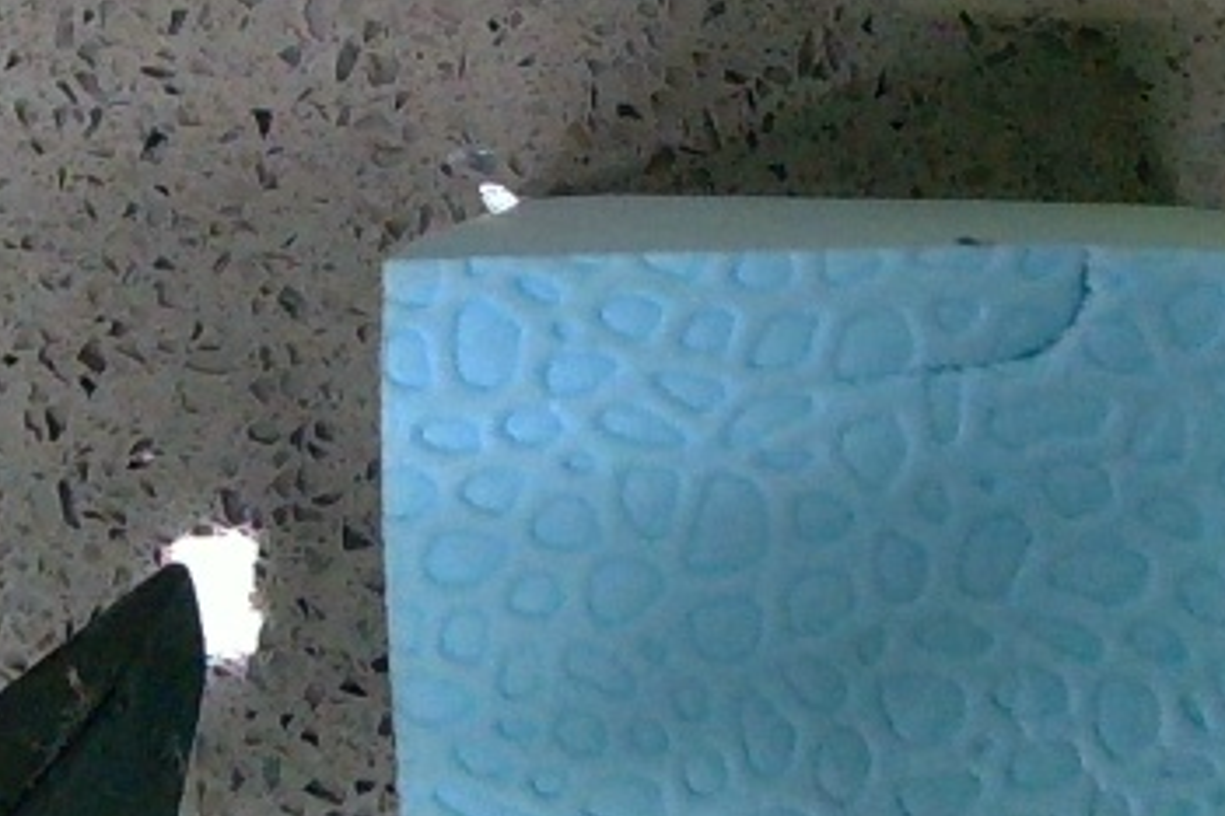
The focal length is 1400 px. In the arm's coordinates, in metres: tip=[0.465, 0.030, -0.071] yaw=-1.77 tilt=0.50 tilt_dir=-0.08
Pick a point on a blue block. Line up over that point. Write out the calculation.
Blue block: at (1002, 656)
Spot straight below the gripper: (744, 603)
Offset right in the picture ≈ 0.012 m
Offset up in the picture ≈ 0.006 m (measured parallel to the ground, though from here the point appears below the landing spot)
Picture right, in the arm's axes = (cos(yaw), sin(yaw)) = (cos(-1.77), sin(-1.77)) = (-0.198, -0.980)
Picture up, in the arm's axes = (-sin(yaw), cos(yaw)) = (0.980, -0.198)
Move = offset right × picture right + offset up × picture up = 0.012 × (-0.198, -0.980) + 0.006 × (0.980, -0.198) = (0.004, -0.013) m
New position = tip + move = (0.465, 0.030) + (0.004, -0.013) = (0.469, 0.017) m
Length of the move = √(0.004² + (-0.013)²) = 0.014 m
Lined up before moving (within 0.02 m)? 0.014 < 0.02, so yes
